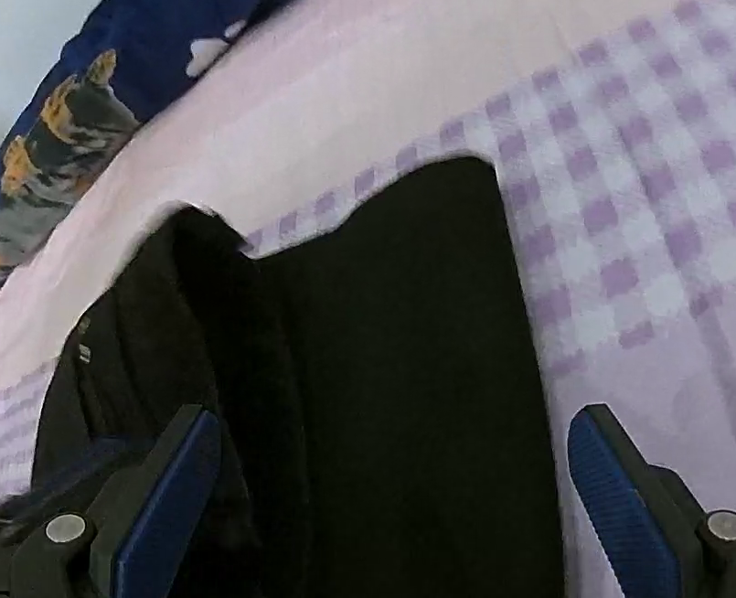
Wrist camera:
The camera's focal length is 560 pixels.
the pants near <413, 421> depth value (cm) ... 19.2
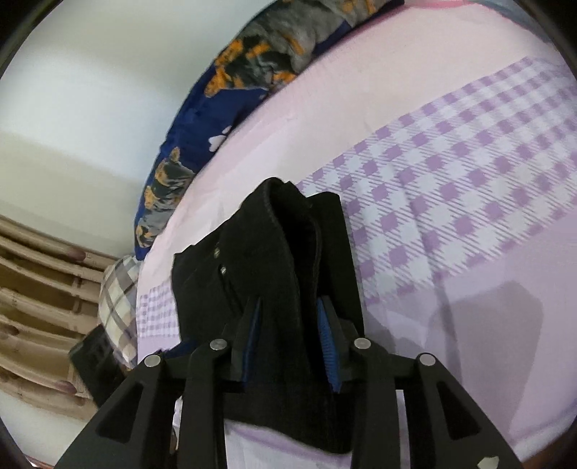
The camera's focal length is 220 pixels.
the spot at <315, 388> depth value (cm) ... 11.5
